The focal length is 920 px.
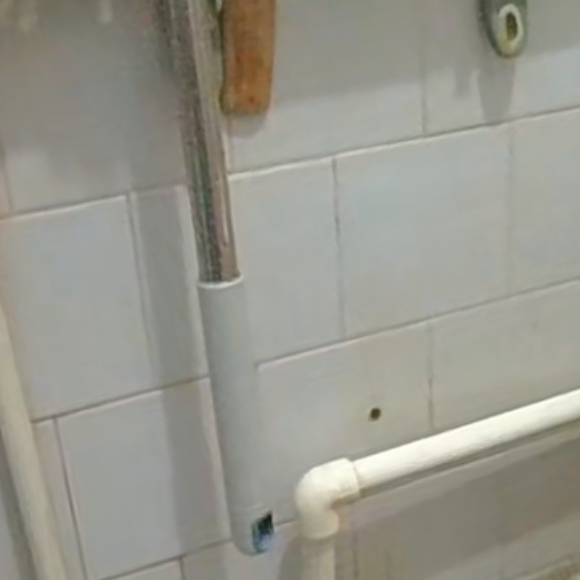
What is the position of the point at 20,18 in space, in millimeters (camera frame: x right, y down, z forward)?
(-163, -164, 545)

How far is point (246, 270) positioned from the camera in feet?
2.126

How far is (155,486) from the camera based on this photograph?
27.51 inches

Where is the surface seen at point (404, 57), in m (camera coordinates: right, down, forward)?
(0.082, -0.168, 0.656)

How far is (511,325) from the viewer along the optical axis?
2.545 feet

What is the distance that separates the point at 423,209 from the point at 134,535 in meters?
0.333

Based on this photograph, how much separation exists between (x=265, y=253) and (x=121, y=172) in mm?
119

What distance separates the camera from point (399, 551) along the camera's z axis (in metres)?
0.820

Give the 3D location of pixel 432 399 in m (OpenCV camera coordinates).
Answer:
(0.118, 0.090, 0.770)

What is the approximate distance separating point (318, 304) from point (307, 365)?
0.162ft

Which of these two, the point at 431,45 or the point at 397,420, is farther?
the point at 397,420

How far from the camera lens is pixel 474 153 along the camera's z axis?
704mm

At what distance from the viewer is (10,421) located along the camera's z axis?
23.98 inches

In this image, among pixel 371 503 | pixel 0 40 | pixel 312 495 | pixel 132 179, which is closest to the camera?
pixel 0 40

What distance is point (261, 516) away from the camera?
638 millimetres

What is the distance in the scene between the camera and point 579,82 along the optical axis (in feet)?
2.355

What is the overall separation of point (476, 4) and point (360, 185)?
0.504 feet

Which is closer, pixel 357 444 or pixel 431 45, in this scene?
pixel 431 45

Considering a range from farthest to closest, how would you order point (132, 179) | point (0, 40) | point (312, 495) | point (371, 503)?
point (371, 503), point (312, 495), point (132, 179), point (0, 40)

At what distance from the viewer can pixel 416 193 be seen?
701mm

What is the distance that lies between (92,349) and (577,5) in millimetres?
442

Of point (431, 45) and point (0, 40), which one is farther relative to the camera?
point (431, 45)

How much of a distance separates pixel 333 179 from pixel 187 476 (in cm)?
25.0
